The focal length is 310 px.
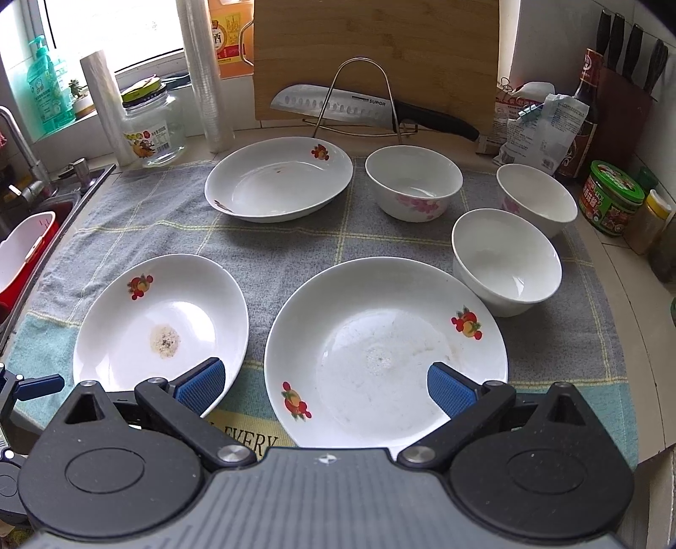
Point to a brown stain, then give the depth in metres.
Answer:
(166,343), 0.258 metres

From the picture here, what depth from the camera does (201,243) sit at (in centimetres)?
34.1

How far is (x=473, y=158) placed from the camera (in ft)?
1.42

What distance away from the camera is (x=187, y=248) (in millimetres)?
335

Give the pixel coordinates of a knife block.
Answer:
(625, 105)

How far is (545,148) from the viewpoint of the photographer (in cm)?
35.6

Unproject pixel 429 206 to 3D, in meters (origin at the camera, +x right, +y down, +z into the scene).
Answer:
(0.103, -0.084, 0.298)

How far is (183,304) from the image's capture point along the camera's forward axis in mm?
282

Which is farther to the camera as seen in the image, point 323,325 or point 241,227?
point 241,227

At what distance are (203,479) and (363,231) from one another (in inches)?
12.27

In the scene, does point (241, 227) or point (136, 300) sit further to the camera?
point (241, 227)

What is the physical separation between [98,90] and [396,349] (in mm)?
622

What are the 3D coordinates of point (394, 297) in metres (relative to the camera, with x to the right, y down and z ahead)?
(0.058, 0.007, 0.270)

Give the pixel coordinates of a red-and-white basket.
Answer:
[21,253]

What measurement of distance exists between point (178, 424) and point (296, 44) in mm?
468

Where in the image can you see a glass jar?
(152, 126)

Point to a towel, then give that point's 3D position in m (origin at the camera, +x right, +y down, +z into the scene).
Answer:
(275, 240), at (-0.056, -0.053, 0.334)

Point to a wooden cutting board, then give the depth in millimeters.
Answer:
(375, 55), 341 millimeters

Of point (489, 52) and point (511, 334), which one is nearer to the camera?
point (511, 334)

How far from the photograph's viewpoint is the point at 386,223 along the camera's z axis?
34.2cm

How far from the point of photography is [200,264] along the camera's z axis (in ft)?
0.92

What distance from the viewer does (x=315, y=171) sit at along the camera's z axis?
39.8 centimetres

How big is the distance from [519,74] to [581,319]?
0.41 m
